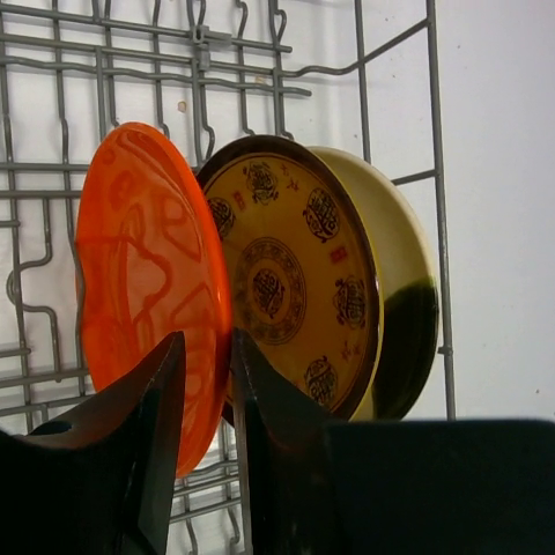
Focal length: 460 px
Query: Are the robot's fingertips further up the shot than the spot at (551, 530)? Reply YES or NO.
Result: YES.
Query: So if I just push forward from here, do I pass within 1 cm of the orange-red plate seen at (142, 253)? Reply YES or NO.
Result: NO
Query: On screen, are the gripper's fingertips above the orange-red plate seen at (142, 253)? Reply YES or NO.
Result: NO.
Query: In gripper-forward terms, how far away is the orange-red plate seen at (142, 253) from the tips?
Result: It's 1.8 in.
